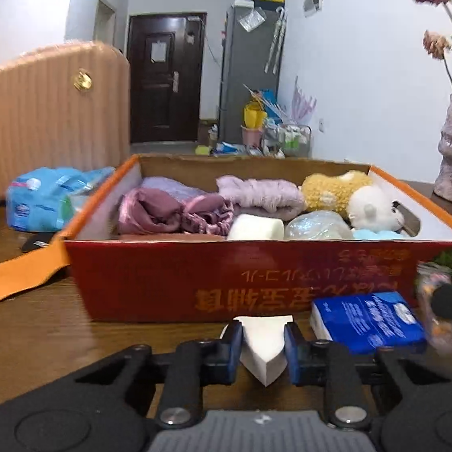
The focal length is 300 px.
the light blue plastic package @ [49, 197] distance from the blue tissue pack @ [368, 322] - 14 inches
farther from viewpoint the white wedge-shaped foam sponge @ [264, 348] vs the white round sponge @ [256, 228] - The white round sponge
nearer to lens (the lilac fluffy headband @ [262, 193] / the red cardboard box @ [226, 276]) - The red cardboard box
more remote of the mauve satin cloth @ [169, 213] and the blue tissue pack @ [368, 322] - The mauve satin cloth
the brown wooden counter @ [45, 340]-the light blue plastic package @ [49, 197] closer to camera - The brown wooden counter
real length of the lilac fluffy headband @ [262, 193] - 4 inches
